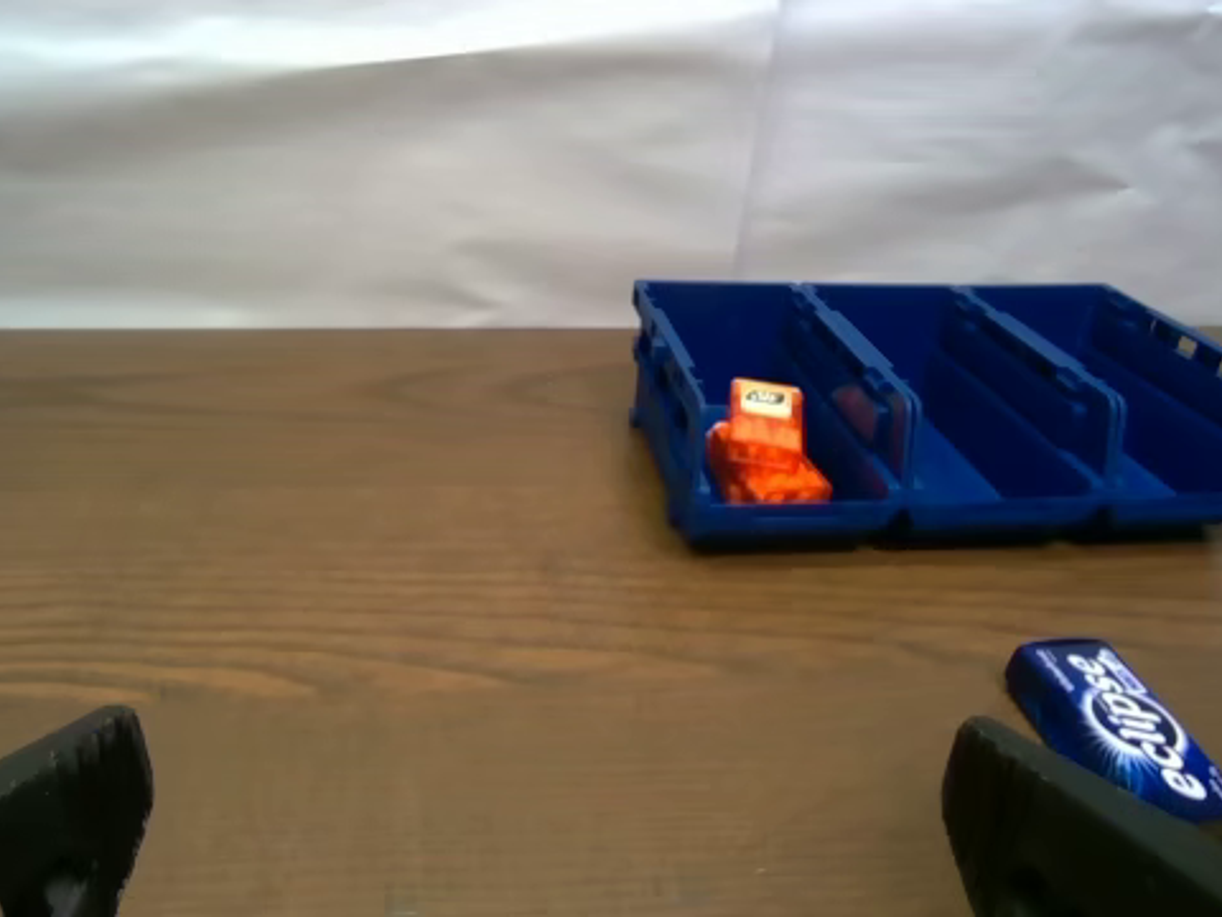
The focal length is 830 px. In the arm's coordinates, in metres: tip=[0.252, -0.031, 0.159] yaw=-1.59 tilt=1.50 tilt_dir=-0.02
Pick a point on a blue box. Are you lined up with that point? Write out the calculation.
Blue box: pixel (1098, 717)
Going straight down, the gripper lands: below the picture
Gap right in the picture ≈ 0.196 m
Gap up in the picture ≈ 0.148 m
Picture right, in the arm's axes = (cos(yaw), sin(yaw)) = (cos(-1.59), sin(-1.59)) = (-0.019, -1.000)
Picture up, in the arm's axes = (-sin(yaw), cos(yaw)) = (1.000, -0.019)
Move = gap right · picture right + gap up · picture up = 0.196 · (-0.019, -1.000) + 0.148 · (1.000, -0.019) = (0.144, -0.199) m
Target = tip + move = (0.252, -0.031) + (0.144, -0.199) = (0.396, -0.230) m
Distance to move = √(0.144² + (-0.199)²) = 0.246 m
Lined up (within 0.02 m)? 0.246 ≥ 0.02, so no
